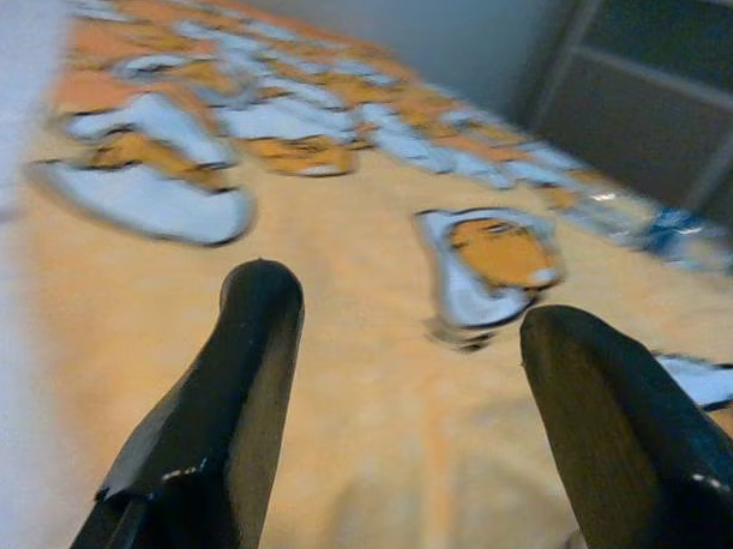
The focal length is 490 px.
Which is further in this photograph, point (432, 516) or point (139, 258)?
point (139, 258)

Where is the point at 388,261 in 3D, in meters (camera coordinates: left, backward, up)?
(-0.015, -0.338, 0.009)

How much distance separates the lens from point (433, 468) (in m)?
0.22

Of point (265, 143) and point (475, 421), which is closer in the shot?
point (475, 421)

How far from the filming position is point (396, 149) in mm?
575

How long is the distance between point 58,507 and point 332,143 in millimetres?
418

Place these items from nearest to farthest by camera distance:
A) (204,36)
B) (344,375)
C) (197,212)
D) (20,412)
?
(20,412) < (344,375) < (197,212) < (204,36)

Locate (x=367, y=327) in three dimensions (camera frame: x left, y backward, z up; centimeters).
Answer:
(-0.1, -27.4, -3.0)

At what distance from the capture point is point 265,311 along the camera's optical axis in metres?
0.08

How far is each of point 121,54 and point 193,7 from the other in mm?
428

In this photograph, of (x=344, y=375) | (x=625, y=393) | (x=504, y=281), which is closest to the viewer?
(x=625, y=393)

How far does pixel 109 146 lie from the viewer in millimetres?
350

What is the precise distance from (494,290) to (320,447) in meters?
0.20

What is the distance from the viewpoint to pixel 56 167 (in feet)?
1.03

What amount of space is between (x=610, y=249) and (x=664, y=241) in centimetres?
12.4

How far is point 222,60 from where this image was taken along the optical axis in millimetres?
653

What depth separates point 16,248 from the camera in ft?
0.83

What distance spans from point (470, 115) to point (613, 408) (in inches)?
34.25

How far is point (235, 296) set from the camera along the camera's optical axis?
0.09 meters

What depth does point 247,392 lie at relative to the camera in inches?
2.60

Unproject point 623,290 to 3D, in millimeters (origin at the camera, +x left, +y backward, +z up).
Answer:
(-239, -450, -15)

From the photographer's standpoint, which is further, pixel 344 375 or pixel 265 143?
pixel 265 143

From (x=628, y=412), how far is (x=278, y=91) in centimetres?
62.3
